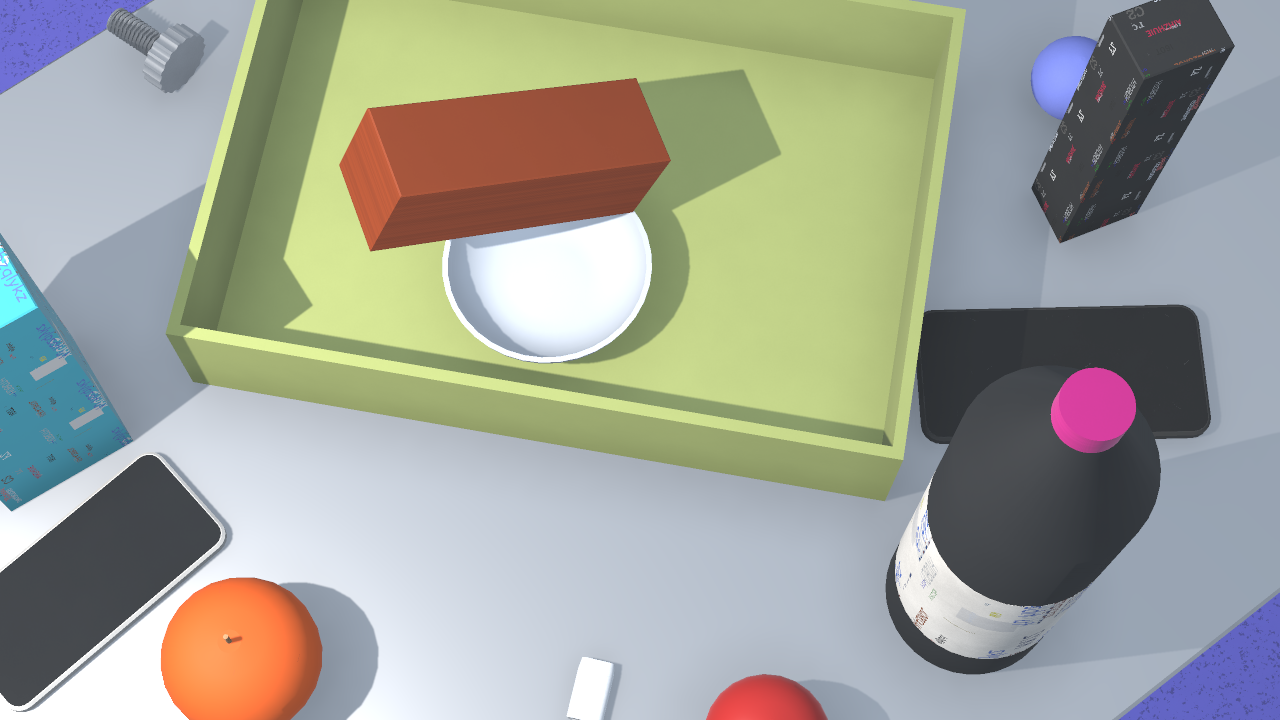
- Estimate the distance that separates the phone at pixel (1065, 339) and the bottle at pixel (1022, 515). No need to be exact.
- Estimated: 30 cm.
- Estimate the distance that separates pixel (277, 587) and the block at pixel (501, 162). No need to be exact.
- Estimated: 24 cm.
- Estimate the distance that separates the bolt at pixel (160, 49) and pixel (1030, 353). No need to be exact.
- Estimated: 51 cm.
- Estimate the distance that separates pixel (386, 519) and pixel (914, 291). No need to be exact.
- Estimated: 30 cm.
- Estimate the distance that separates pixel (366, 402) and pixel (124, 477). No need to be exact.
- Estimated: 13 cm.
